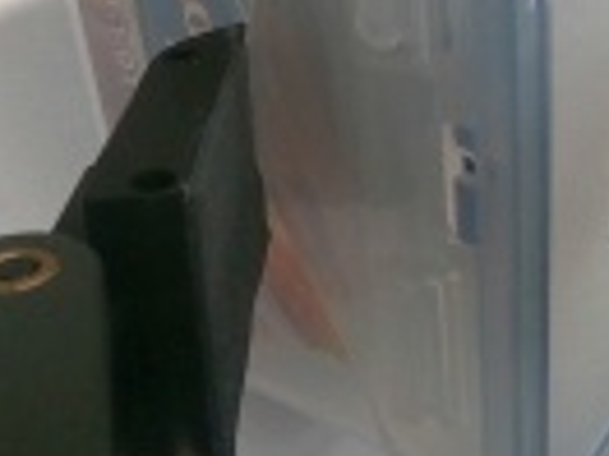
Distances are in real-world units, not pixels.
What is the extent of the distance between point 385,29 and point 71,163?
3.01 inches

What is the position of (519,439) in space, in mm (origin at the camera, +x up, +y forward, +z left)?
(-25, 122, -26)

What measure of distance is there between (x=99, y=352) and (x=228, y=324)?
0.079 ft

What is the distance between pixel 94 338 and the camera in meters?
0.070

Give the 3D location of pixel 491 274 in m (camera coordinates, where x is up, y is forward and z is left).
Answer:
(-0.005, 0.107, -0.020)

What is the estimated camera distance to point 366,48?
0.342 feet

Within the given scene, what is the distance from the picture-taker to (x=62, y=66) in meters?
0.168

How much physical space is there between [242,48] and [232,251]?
2.8 centimetres

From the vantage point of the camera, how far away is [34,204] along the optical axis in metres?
0.156

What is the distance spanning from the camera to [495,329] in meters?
0.111

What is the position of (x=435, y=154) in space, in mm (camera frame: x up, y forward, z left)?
(8, 104, -14)

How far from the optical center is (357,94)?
0.358ft

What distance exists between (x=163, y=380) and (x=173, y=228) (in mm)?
14

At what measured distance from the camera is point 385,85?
10.5 centimetres

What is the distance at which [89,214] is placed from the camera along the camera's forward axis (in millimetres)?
81

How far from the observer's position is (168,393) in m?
0.086
